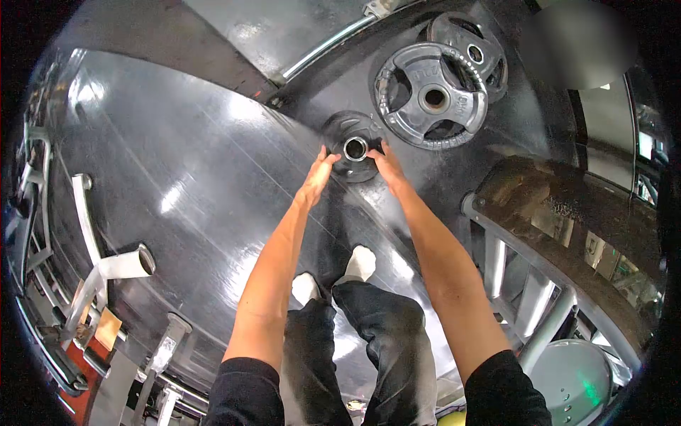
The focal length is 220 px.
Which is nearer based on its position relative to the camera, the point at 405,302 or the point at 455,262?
the point at 455,262

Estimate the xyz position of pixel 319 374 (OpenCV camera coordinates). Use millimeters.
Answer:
(-37, 282, 319)

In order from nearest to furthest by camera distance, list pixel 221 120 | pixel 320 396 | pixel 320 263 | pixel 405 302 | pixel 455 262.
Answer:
pixel 455 262 < pixel 320 396 < pixel 405 302 < pixel 221 120 < pixel 320 263

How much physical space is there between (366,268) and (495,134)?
693 mm

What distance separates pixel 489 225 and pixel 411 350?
0.47 meters

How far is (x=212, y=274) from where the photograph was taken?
73.8 centimetres

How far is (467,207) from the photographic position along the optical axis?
68.8 centimetres

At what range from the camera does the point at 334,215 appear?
2.201 feet

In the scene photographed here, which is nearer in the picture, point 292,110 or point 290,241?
point 290,241

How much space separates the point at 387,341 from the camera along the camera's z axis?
13.34 inches

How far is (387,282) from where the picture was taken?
2.656 ft

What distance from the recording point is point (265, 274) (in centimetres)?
27.1

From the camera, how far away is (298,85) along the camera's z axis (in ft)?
1.68

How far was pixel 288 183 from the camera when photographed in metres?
0.63

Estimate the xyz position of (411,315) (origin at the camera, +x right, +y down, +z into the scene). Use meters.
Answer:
(0.131, 0.179, 0.357)

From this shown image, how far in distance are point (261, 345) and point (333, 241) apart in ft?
1.67

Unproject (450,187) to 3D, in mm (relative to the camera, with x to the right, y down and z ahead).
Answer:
(379, -105, 677)

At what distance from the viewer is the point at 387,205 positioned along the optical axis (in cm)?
68.7

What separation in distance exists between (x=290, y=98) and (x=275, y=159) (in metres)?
0.18

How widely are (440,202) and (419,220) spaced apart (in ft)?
1.37

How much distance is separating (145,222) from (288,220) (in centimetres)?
74.0

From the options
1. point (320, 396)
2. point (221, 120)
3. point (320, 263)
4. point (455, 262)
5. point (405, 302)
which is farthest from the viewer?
point (320, 263)
